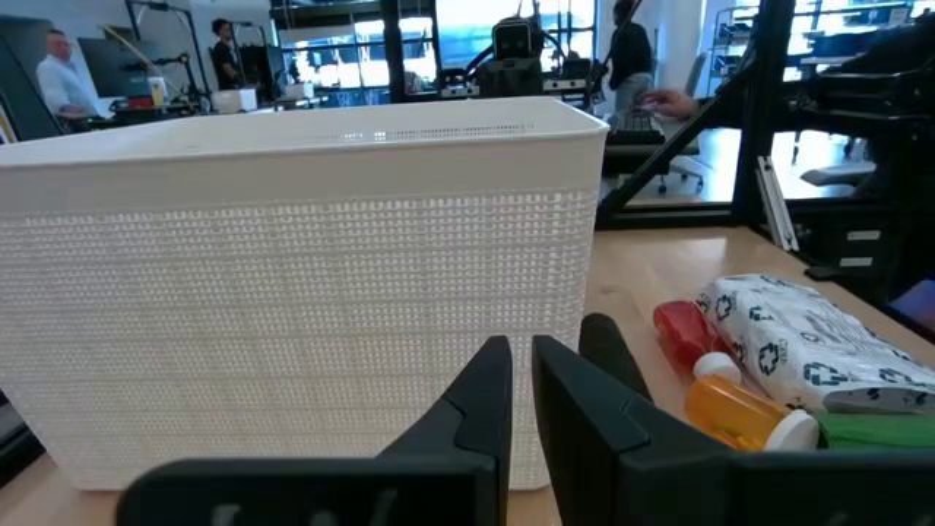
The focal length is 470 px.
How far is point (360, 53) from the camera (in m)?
4.390
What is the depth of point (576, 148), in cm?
19.8
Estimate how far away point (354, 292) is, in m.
0.230
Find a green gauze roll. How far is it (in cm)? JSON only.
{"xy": [852, 431], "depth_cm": 28.4}
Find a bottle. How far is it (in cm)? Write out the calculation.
Pixel: (693, 344)
Endpoints: (677, 361), (715, 331)
Size in the image = √((715 − 677)² + (361 − 331)²) = 48 px
True size ≈ 4.3 cm
Distance from the camera = focal length × true size / size in the image = 470 × 4.3 / 48 = 42.1 cm
